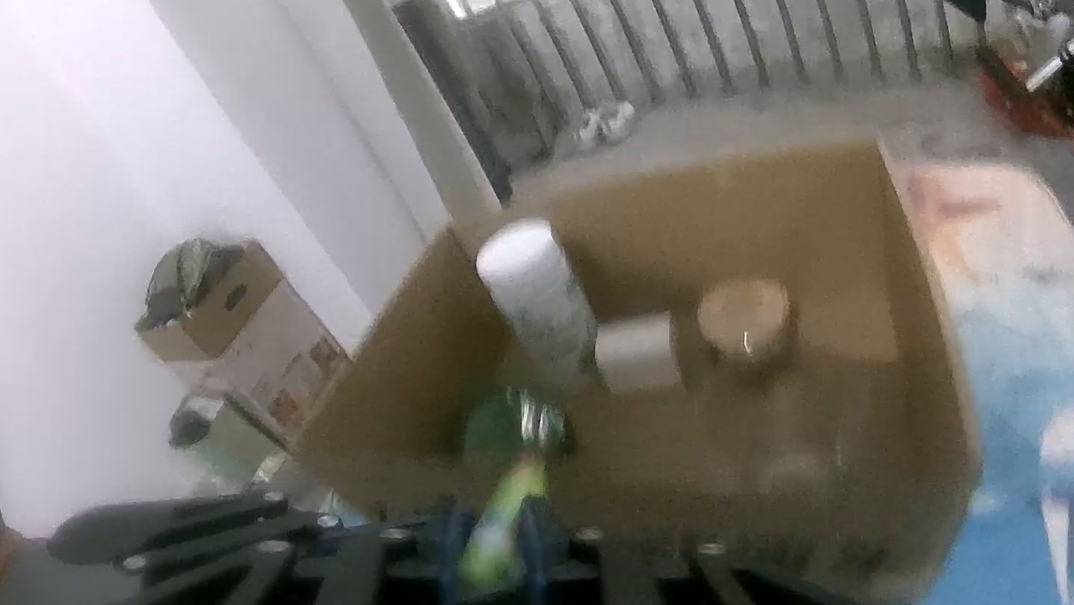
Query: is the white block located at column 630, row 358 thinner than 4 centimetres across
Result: no
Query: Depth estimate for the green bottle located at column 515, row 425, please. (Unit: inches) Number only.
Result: 12.9
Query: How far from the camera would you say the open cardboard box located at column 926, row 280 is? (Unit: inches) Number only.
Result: 6.9
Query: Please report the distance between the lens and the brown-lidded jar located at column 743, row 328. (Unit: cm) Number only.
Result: 30.3
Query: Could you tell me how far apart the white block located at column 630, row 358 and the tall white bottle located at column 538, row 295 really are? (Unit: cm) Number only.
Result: 7.1
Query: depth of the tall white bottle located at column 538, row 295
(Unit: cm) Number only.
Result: 34.6
